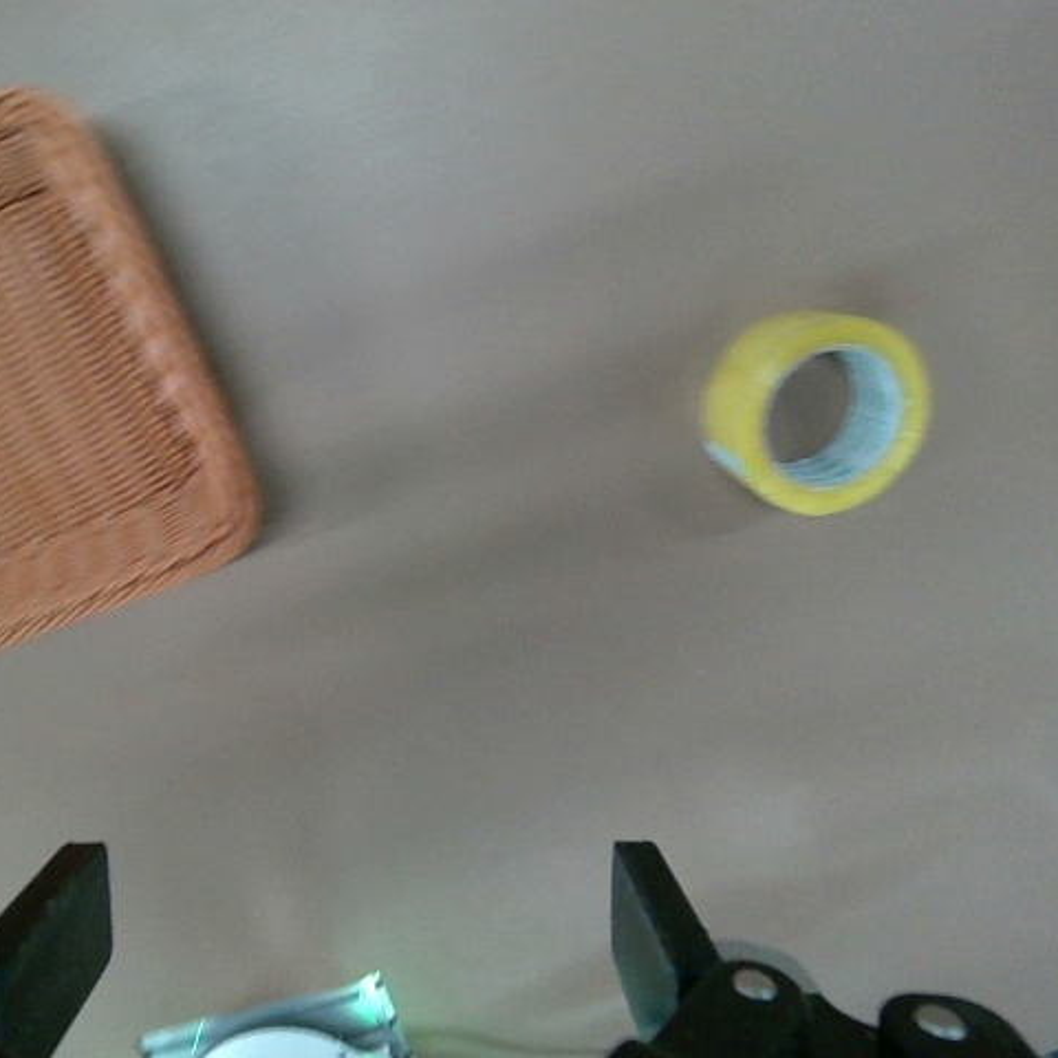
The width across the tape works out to 12.0 cm.
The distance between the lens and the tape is 48.7 cm.
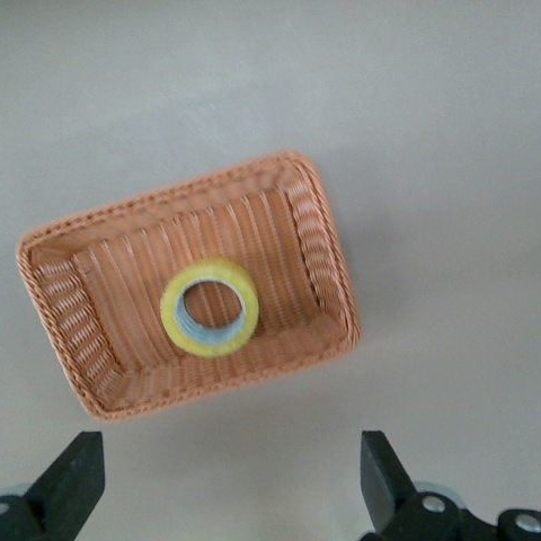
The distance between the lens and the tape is 51.6 cm.
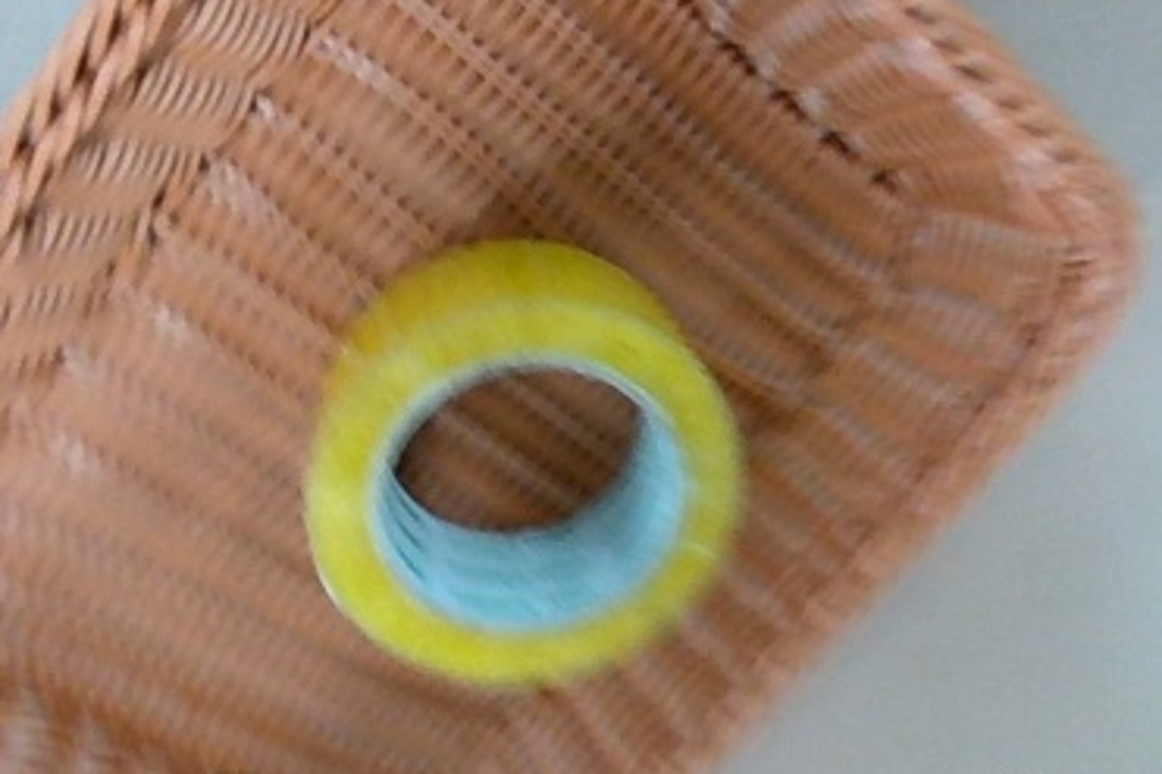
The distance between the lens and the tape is 34.0 cm.
